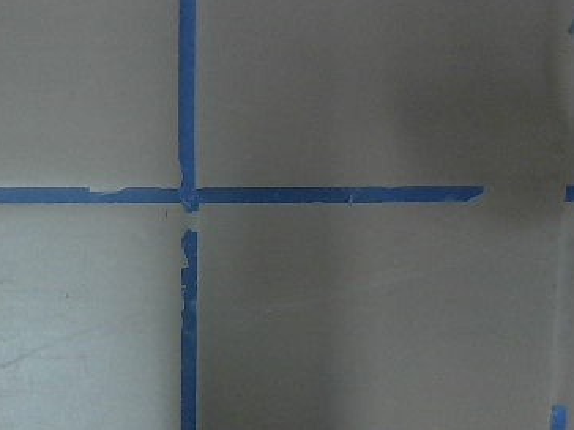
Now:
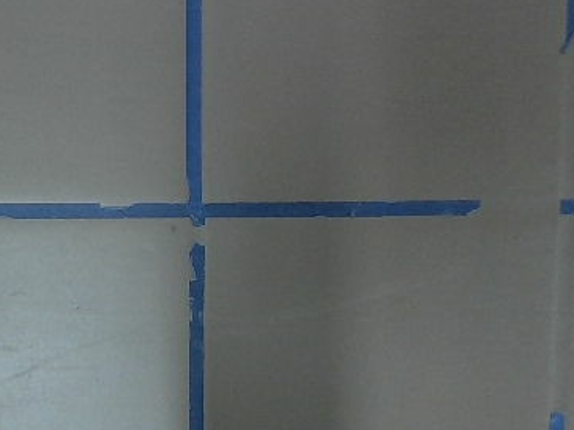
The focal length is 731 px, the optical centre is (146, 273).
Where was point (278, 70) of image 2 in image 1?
[275, 49]
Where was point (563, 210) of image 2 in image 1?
[568, 197]
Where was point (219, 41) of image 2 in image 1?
[214, 19]
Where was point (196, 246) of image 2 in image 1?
[188, 232]
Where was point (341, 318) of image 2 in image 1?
[338, 308]
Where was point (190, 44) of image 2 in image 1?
[183, 22]
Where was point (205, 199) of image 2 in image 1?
[198, 184]
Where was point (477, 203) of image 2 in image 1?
[479, 190]
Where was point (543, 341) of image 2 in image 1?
[545, 331]
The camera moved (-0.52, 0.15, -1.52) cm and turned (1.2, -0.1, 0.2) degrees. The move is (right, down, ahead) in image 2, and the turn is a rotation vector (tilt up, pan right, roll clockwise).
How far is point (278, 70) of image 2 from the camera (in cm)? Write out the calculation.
Same point in image 1: (275, 49)
Lens distortion: small
With the camera's turn undone = (275, 49) rotated by (-1.2, 0.1, -0.2) degrees = (275, 65)
Shift in y = 65 - 70 = -5 px, too small to triangulate
Estimated depth ≈ 46.7 cm
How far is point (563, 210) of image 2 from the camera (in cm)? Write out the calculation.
Same point in image 1: (568, 197)
Lens distortion: small
With the camera's turn undone = (568, 197) rotated by (-1.2, 0.1, -0.2) degrees = (569, 211)
Shift in x = 569 - 563 = 6 px, too small to triangulate
Estimated depth ≈ 47.0 cm
